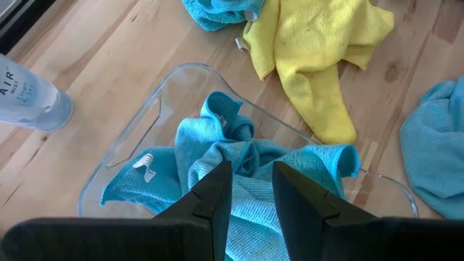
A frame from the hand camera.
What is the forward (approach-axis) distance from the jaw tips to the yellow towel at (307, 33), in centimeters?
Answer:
24.6 cm
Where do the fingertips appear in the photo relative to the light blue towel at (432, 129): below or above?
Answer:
below
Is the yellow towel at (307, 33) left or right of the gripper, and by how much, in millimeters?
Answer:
right: 88 mm
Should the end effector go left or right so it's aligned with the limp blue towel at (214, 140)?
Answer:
left
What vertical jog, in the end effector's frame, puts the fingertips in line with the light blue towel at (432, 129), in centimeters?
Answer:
down: 4.0 cm
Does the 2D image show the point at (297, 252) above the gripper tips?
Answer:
no
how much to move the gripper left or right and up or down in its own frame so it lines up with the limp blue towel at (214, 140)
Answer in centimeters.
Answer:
left: 2.9 cm, down: 3.1 cm
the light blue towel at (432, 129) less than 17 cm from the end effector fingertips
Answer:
no
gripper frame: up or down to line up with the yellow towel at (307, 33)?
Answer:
up
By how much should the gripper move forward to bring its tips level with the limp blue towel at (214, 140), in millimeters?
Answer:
120 mm
